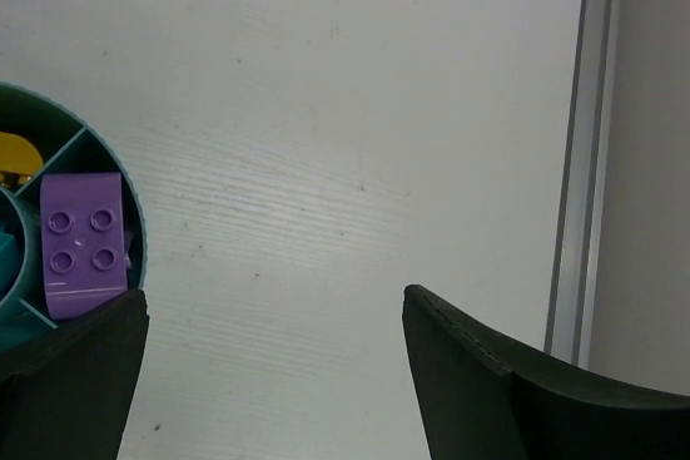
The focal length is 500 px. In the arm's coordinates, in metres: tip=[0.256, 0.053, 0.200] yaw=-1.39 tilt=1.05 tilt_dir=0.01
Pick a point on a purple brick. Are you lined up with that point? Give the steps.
Purple brick: at (82, 204)
Where the gripper would land if lowered straight down: (206, 305)
Error right in the image ~ -0.064 m
Error up in the image ~ 0.039 m
Image right, in the arm's axes = (cos(yaw), sin(yaw)) = (cos(-1.39), sin(-1.39)) = (0.180, -0.984)
Image up, in the arm's axes = (-sin(yaw), cos(yaw)) = (0.984, 0.180)
Move = error right * image right + error up * image up = -0.064 * (0.180, -0.984) + 0.039 * (0.984, 0.180) = (0.027, 0.070) m
Target = tip + move = (0.256, 0.053) + (0.027, 0.070) = (0.283, 0.123) m
Distance to move = sqrt(0.027**2 + 0.070**2) = 0.075 m
Lined up (within 0.02 m)? 0.075 >= 0.02, so no
